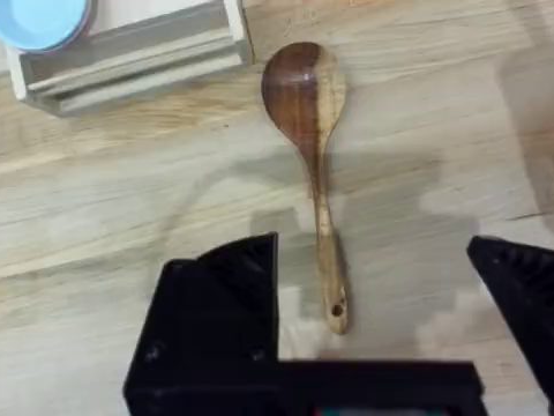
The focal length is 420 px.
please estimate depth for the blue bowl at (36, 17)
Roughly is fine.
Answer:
312 mm
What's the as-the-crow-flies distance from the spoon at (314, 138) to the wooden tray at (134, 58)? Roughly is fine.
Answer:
156 mm
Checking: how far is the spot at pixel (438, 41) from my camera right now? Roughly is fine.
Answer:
355 mm
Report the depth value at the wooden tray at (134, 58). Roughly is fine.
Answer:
332 mm
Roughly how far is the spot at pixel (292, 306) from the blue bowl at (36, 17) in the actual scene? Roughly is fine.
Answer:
296 mm
